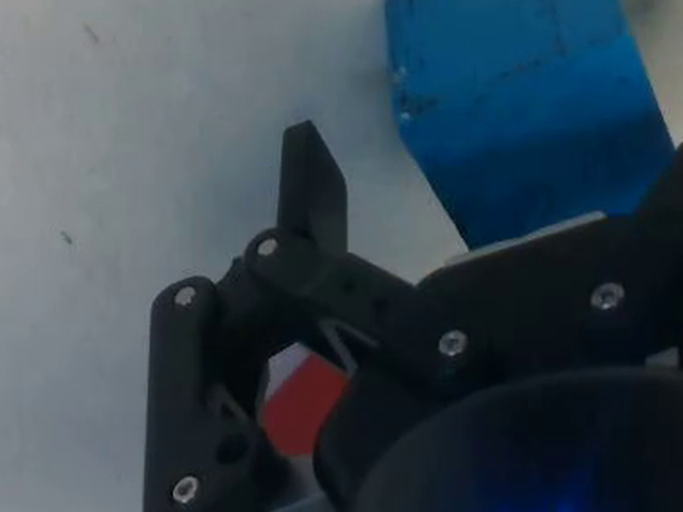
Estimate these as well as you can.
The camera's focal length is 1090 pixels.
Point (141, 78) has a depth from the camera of 26.6 centimeters.
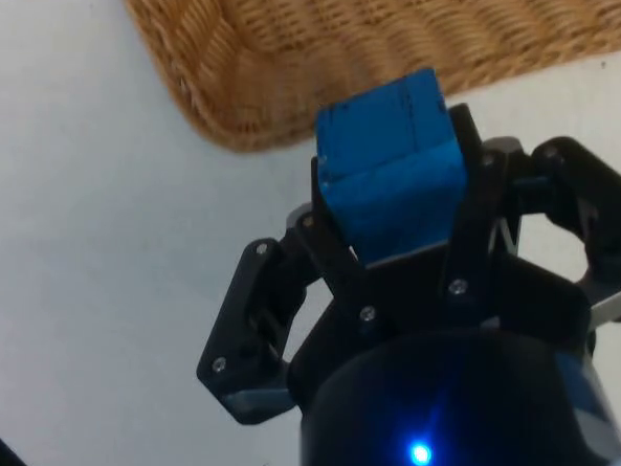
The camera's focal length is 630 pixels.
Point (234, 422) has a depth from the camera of 61.2 centimeters.
